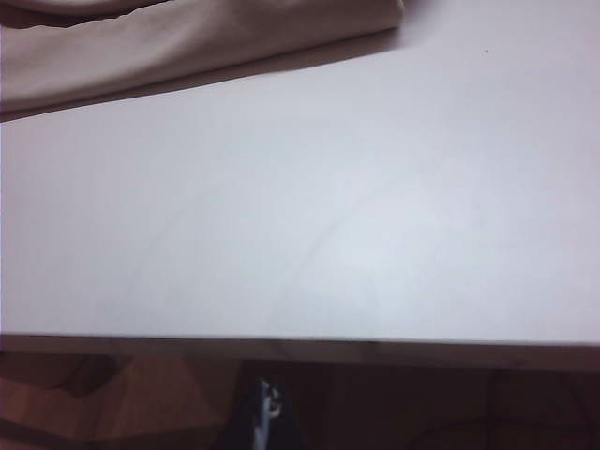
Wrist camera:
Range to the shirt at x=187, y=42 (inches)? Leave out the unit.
12.6
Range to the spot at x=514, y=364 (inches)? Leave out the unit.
6.2
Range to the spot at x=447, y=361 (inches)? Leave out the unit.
6.5
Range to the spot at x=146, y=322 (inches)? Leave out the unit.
8.0
